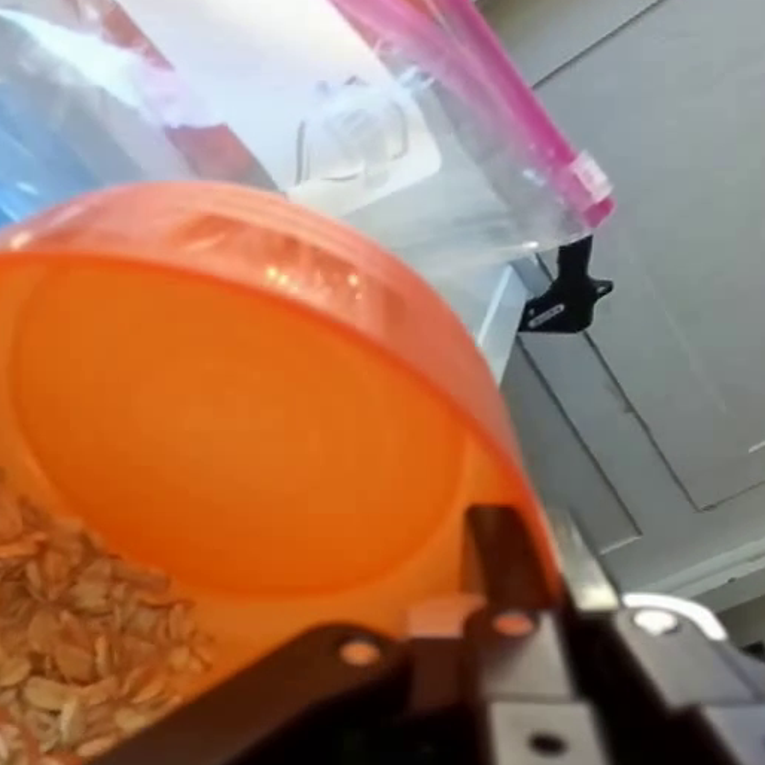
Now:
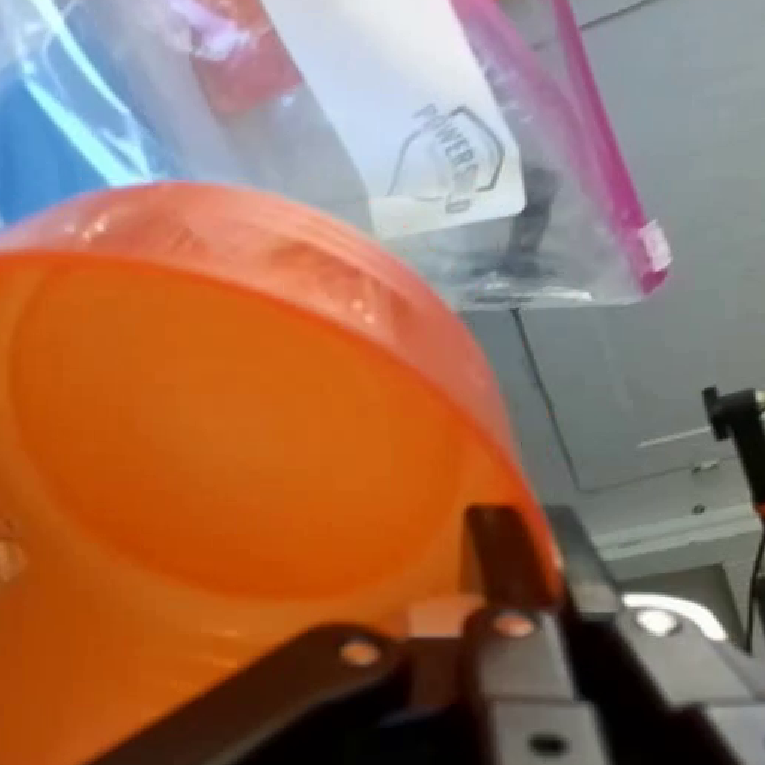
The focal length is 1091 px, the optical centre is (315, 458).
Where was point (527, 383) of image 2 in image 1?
[616, 409]
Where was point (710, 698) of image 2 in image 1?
on the gripper
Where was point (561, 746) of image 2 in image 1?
on the gripper
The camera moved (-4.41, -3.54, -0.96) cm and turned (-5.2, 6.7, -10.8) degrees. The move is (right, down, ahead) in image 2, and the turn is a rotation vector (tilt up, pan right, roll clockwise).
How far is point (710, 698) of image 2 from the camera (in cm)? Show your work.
Same point in image 1: it moves with the camera, so can't triangulate
Depth by eye: about 10.6 cm
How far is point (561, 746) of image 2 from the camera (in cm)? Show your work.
Same point in image 1: it moves with the camera, so can't triangulate
Depth by eye: about 9.6 cm
